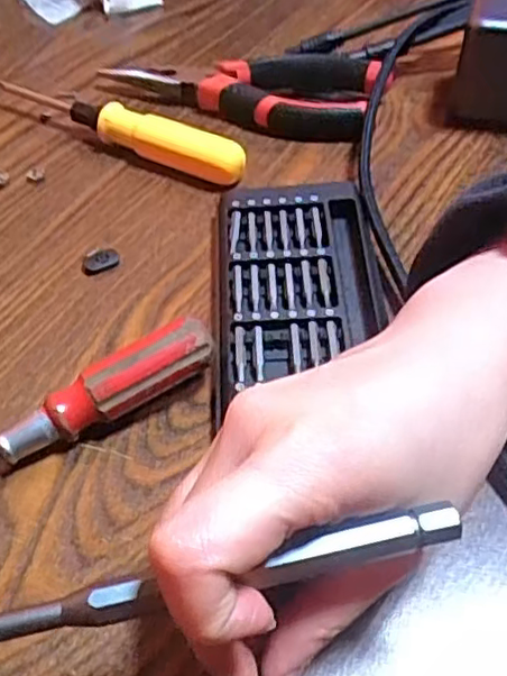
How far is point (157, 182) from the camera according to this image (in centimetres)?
36.2

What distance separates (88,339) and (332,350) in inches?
3.93

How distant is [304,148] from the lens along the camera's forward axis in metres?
0.38

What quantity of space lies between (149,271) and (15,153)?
0.408ft

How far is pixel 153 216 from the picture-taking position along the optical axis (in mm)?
343

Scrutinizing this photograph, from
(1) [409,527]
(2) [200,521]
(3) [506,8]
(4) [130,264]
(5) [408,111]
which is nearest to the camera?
(2) [200,521]

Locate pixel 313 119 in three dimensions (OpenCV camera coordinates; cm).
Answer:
(3.0, -11.0, 37.5)

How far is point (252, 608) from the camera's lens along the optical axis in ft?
0.52

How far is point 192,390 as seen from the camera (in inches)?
10.53

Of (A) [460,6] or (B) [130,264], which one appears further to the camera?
(A) [460,6]

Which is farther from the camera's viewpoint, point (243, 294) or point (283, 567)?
point (243, 294)

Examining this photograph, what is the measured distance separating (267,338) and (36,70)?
0.876 ft

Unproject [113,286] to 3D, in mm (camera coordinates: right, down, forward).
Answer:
(-61, -22, 309)

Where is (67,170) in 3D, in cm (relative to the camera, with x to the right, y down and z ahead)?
(-9.6, -8.6, 36.9)

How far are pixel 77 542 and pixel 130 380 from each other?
0.192 feet

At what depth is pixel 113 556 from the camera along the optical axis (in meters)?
0.22

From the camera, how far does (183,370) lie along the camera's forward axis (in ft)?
0.84

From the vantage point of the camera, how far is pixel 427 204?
342 millimetres

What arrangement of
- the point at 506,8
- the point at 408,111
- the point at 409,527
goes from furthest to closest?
the point at 408,111
the point at 506,8
the point at 409,527

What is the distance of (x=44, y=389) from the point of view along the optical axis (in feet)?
0.89

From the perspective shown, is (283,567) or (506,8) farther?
(506,8)

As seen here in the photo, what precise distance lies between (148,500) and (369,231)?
15.6 cm

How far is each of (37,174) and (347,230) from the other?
0.16m
